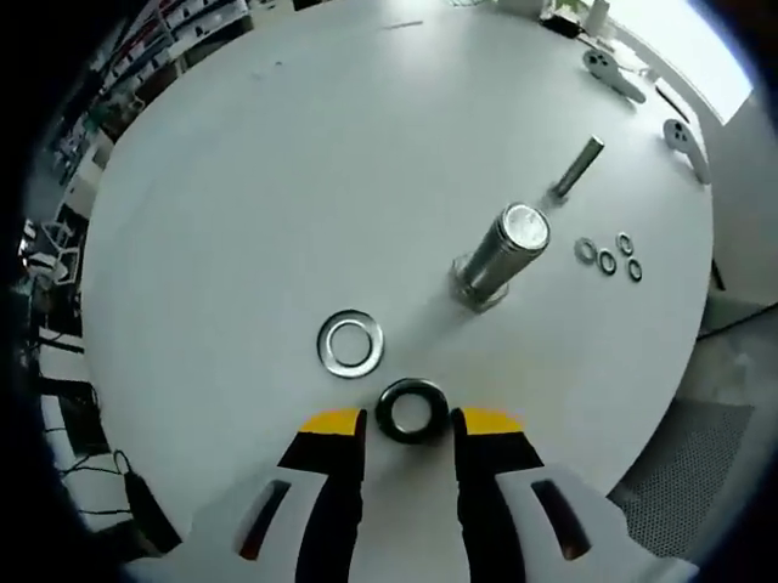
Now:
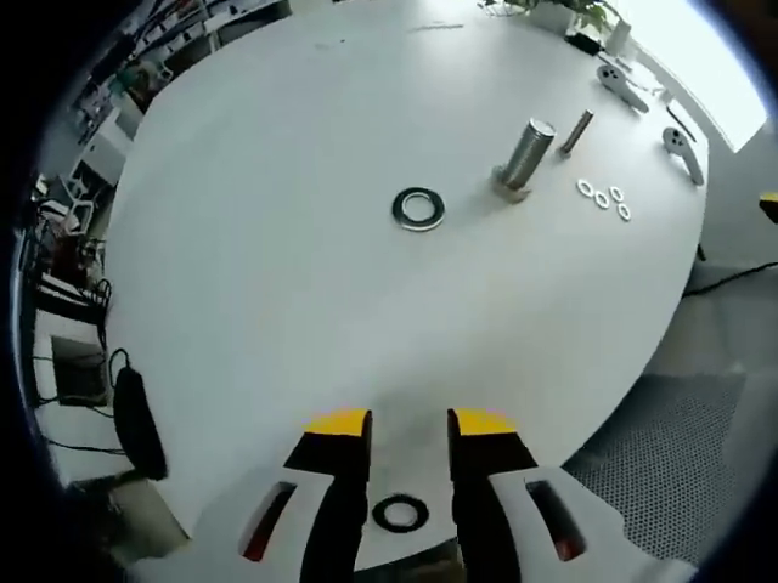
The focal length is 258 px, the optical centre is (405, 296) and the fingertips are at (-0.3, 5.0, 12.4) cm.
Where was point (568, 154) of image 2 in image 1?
[564, 199]
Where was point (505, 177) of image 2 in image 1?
[465, 282]
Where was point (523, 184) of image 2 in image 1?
[491, 292]
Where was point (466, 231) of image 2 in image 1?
[417, 360]
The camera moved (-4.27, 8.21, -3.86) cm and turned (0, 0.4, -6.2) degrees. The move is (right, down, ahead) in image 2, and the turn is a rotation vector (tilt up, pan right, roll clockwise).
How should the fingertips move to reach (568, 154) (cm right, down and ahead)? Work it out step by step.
Same point in image 1: (564, 199)
Lens distortion: too large to triangulate
Depth ≈ 19.3 cm
Right of the camera ≈ 16.5 cm
Down from the camera ≈ -14.4 cm
From the fingertips = (right, down, depth) − fingertips = (16.5, -14.4, 19.3) − (-0.3, 5.0, 12.4) = (16.8, -19.4, 6.9) cm
Would the fingertips close on that exact spot? no
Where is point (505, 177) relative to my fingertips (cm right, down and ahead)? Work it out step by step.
Same point in image 1: (465, 282)
Lens distortion: too large to triangulate
Depth ≈ 16.1 cm
Right of the camera ≈ 7.1 cm
Down from the camera ≈ -8.5 cm
From the fingertips = (right, down, depth) − fingertips = (7.1, -8.5, 16.1) − (-0.3, 5.0, 12.4) = (7.4, -13.5, 3.7) cm
Would the fingertips close on that exact spot? no
